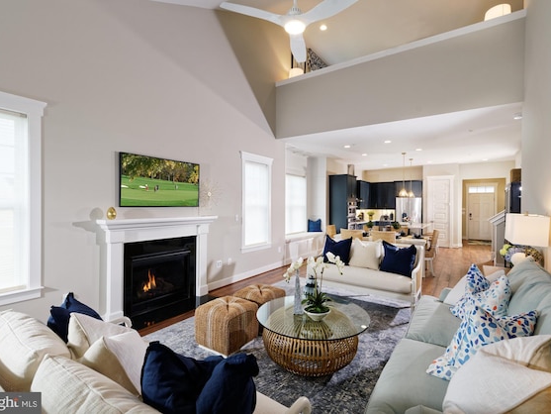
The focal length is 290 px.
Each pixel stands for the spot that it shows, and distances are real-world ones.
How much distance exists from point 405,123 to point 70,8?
15.4 feet

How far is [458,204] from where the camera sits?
901cm

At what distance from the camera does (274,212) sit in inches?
249

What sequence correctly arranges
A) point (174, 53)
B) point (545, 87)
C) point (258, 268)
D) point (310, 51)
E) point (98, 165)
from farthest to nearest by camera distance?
point (310, 51)
point (258, 268)
point (174, 53)
point (98, 165)
point (545, 87)

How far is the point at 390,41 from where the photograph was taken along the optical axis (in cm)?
649

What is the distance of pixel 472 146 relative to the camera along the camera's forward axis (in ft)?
20.9

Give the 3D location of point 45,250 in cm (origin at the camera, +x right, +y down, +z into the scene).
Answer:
(-233, 44, 305)

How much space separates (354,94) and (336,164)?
3981 millimetres

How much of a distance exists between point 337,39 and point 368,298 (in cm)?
577

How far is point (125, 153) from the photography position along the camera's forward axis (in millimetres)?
3662

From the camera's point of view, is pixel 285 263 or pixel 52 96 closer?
pixel 52 96

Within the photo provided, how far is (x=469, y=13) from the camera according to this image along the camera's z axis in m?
5.35

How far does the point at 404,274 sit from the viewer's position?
3.77 m

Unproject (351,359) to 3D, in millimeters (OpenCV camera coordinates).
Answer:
(654, 1294, 2412)

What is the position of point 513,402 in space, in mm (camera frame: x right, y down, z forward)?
(804, 658, 923)

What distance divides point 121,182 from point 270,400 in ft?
10.2

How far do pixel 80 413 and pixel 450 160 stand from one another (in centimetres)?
992

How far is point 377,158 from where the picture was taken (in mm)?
8451

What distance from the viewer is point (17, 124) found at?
2.89 metres

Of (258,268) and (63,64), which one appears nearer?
(63,64)

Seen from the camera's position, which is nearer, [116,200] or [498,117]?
[116,200]

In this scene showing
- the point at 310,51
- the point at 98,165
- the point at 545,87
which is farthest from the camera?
the point at 310,51

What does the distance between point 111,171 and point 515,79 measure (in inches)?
212
